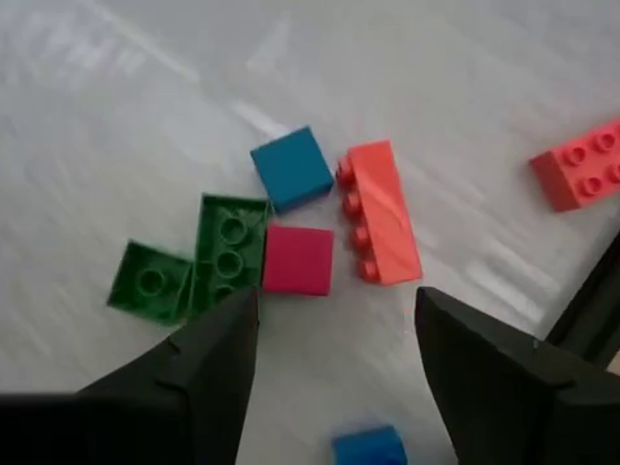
Between the point at (233, 203) and the point at (479, 317), which is nearer the lens? Tell me briefly.
The closer one is the point at (479, 317).
Between the point at (501, 29) and the point at (501, 353), which is nearer the lens? Tell me briefly.
The closer one is the point at (501, 353).
How far from the camera would you say the point at (230, 184) is? Tell me briefly.
That's 223 mm.
Camera-to-point at (385, 158) range? Tell me briefly.
I'd estimate 197 mm.
Is the gap between the camera and the point at (601, 198) smaller than 100 mm?
No
In the actual world, the point at (385, 158) is how far from the point at (501, 29)? Tell me briefly.
That's roughly 113 mm.
